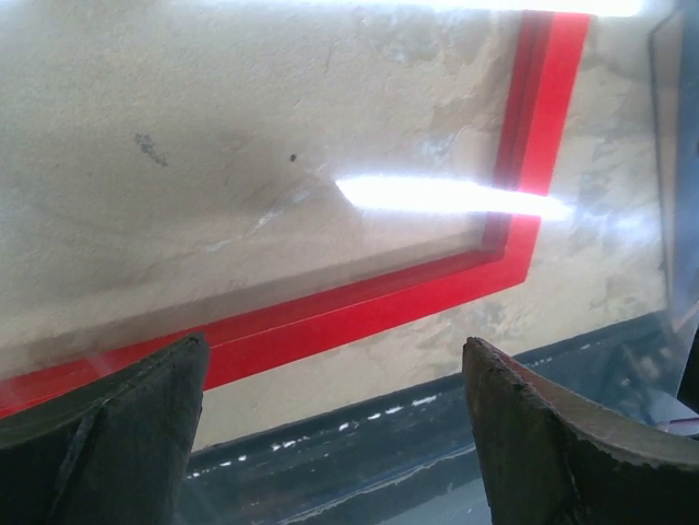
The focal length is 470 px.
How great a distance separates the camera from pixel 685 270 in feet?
1.217

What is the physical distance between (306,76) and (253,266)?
7.3 cm

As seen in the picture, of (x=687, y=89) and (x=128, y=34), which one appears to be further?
(x=687, y=89)

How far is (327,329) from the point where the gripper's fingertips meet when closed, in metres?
0.044

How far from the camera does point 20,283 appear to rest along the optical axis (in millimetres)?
148

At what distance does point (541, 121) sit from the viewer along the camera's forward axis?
192mm

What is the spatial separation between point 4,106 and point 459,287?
0.581 feet

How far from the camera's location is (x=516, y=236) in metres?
0.220

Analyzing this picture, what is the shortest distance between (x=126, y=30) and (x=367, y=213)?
10.6cm

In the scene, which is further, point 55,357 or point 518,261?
point 518,261

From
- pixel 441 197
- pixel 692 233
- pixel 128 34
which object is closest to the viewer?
pixel 128 34

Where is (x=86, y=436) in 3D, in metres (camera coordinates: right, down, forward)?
(-0.045, 0.030, 0.080)

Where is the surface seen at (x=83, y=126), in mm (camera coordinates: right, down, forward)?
(-76, -39, 136)

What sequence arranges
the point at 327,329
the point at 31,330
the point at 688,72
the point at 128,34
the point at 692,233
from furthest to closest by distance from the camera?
1. the point at 692,233
2. the point at 688,72
3. the point at 327,329
4. the point at 31,330
5. the point at 128,34

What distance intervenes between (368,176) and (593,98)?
129mm

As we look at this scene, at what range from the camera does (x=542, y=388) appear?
0.321 ft

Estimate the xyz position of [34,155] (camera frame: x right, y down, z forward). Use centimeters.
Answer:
(-8.9, -3.0, 13.3)

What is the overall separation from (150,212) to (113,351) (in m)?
0.056

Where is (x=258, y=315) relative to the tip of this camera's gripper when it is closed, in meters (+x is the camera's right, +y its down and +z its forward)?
(-0.032, -0.004, 0.041)

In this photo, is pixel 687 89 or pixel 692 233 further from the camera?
pixel 692 233

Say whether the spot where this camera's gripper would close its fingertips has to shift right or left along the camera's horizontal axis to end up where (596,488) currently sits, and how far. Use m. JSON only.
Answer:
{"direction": "right", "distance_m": 0.039}

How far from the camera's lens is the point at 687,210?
32.5cm

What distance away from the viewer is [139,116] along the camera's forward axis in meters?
0.141

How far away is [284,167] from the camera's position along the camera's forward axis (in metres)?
0.170

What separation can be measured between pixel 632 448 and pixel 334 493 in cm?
26.1

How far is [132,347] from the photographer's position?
6.75 inches

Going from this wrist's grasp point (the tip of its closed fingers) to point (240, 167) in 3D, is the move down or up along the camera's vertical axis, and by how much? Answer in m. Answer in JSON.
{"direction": "up", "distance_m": 0.058}
